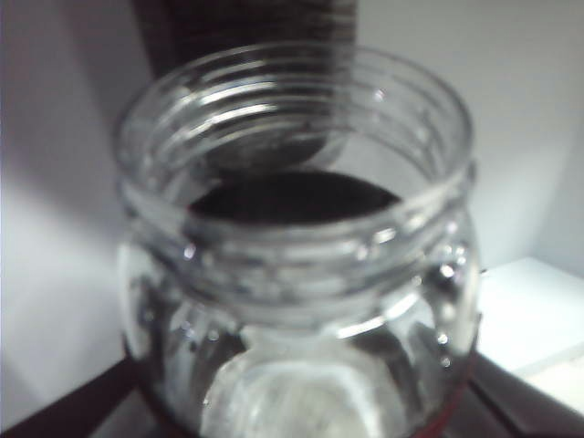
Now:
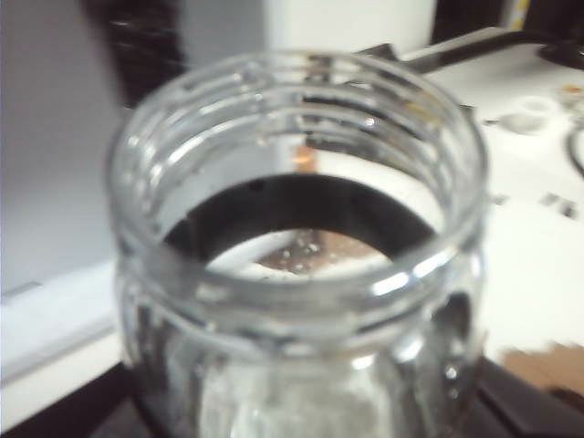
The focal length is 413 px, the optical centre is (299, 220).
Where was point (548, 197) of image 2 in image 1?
out of view
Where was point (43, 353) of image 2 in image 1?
out of view
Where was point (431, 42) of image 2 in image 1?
out of view
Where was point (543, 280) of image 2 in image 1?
out of view
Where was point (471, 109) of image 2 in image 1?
out of view
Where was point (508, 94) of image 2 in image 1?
out of view
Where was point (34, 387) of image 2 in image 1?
out of view
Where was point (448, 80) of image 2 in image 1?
out of view
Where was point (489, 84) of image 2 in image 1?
out of view
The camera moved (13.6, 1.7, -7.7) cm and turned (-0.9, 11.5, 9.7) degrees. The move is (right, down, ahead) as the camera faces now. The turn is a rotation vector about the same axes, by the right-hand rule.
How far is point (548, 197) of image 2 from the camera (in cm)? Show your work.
Match in image 1: out of view, so can't triangulate
Depth ≈ 34.3 cm
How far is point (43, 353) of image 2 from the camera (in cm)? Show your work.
Match in image 1: out of view, so can't triangulate
Depth ≈ 25.8 cm
